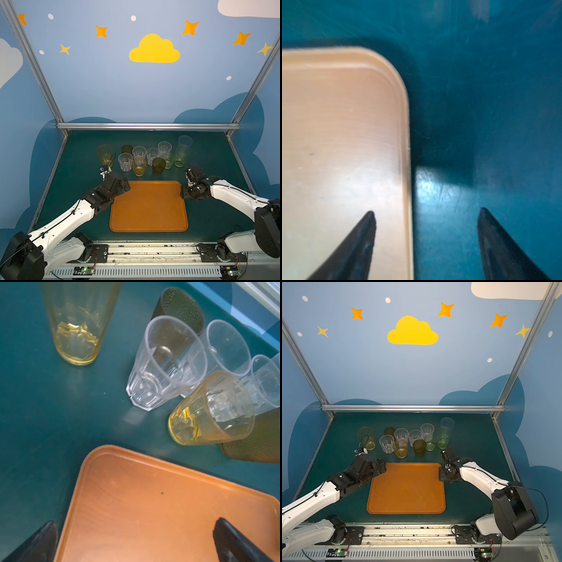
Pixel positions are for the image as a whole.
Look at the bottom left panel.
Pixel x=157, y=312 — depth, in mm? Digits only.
221
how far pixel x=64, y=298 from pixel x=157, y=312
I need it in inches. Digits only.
4.9
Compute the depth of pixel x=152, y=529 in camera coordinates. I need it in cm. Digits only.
19.3
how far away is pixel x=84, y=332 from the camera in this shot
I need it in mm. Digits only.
178
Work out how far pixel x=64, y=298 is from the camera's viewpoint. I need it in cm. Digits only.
14.2
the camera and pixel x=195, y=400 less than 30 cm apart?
yes
